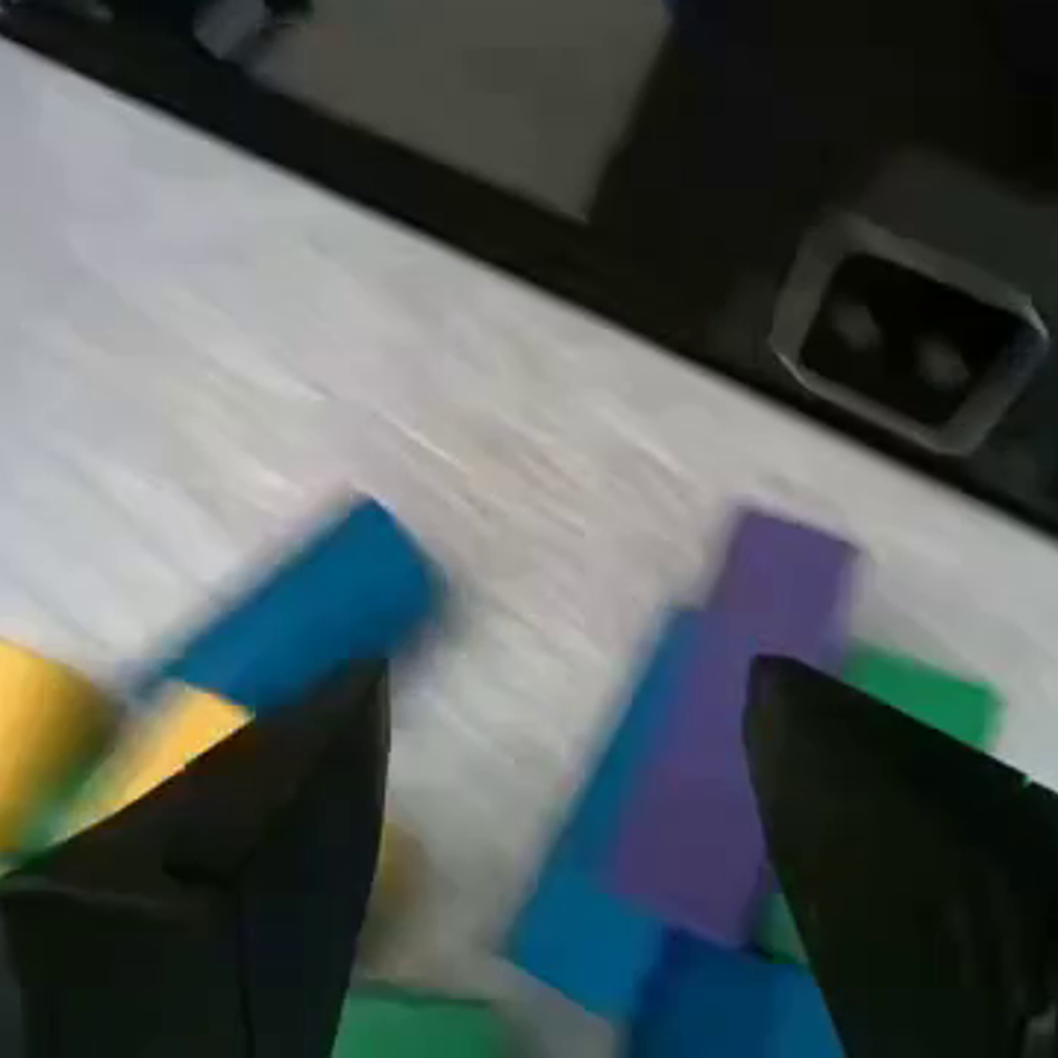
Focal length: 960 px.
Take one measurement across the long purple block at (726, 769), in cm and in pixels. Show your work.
Actual span ~ 7.5 cm
Edges: (670, 921), (816, 530)
Apparent span = sqrt((816 - 670)**2 + (921 - 530)**2) = 417 px
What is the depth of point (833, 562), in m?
0.176
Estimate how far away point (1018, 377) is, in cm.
17.8
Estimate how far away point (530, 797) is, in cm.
19.1
